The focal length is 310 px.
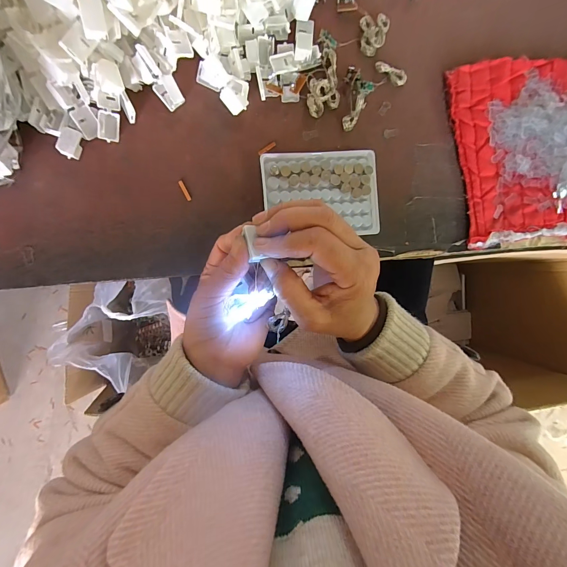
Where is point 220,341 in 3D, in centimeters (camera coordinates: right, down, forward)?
(-5.0, 4.6, 24.6)

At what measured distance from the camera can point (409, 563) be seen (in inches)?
5.55

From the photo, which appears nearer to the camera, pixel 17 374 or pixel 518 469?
pixel 518 469

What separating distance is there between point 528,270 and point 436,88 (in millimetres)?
706

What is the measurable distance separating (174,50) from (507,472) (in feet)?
1.364

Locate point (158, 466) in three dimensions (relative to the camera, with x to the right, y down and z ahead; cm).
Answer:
(-8.6, 12.5, 21.2)

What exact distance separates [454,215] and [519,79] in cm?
17.9

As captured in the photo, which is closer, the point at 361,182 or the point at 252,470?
the point at 252,470

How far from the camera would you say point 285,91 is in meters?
0.334

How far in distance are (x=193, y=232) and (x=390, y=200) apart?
0.742 feet

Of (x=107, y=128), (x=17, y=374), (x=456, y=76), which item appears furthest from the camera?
(x=17, y=374)

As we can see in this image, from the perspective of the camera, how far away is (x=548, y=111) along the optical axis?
37.0cm

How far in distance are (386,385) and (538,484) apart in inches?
4.17

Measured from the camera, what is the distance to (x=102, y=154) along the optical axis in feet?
1.029

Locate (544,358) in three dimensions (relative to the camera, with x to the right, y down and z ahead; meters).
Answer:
(0.715, 0.205, 0.845)

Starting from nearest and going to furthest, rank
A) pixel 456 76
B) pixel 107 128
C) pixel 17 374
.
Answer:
pixel 107 128
pixel 456 76
pixel 17 374

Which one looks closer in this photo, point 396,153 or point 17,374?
point 396,153

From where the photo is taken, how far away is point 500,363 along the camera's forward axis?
0.961 meters

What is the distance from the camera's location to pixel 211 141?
0.332 meters

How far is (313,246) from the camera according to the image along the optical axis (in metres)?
0.201

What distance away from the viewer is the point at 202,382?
250 mm

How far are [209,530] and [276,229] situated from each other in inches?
7.33

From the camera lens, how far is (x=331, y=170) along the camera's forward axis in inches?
13.51
